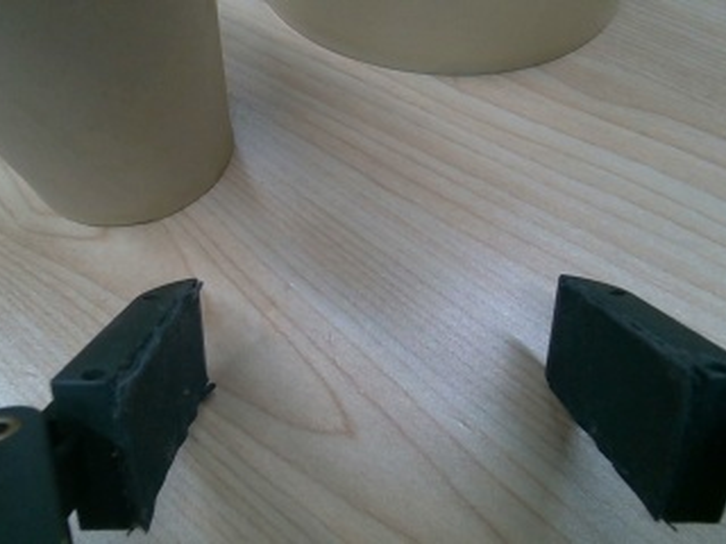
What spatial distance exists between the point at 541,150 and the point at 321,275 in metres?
0.072

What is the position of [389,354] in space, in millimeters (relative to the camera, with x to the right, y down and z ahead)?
(5, 18, 107)

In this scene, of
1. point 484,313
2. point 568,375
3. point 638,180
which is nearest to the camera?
point 568,375

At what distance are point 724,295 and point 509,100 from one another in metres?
0.075

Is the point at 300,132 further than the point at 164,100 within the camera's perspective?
Yes

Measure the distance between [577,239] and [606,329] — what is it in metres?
0.052

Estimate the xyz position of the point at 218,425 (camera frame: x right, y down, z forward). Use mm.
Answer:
(-29, 31, 97)

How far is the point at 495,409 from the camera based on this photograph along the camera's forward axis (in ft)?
0.335

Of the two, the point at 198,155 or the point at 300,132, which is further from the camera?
the point at 300,132

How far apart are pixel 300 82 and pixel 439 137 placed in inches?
1.79

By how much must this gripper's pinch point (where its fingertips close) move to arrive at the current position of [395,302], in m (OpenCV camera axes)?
(0.005, -0.002, 0.000)

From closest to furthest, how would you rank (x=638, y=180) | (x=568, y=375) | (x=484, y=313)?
(x=568, y=375), (x=484, y=313), (x=638, y=180)

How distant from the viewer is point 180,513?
0.089 metres

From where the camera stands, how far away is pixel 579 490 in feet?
0.312

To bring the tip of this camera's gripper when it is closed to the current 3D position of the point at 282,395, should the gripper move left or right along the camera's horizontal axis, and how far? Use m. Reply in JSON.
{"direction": "left", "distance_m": 0.019}

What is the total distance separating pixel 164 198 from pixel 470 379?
8.2 cm

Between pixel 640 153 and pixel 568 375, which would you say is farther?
pixel 640 153

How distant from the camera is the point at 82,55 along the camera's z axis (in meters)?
0.077

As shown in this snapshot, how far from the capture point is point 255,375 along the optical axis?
103mm

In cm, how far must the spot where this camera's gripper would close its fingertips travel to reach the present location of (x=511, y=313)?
3.1

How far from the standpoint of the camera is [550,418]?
0.102m

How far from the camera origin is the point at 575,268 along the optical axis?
4.72 inches

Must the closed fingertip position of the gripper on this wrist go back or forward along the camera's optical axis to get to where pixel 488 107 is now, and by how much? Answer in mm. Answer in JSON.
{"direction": "forward", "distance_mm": 33}

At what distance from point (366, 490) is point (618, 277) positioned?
0.250ft

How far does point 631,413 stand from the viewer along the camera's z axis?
0.238 ft

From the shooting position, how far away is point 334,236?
0.121m

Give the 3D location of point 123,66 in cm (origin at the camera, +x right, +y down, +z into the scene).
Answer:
(-4.2, -3.6, 8.3)
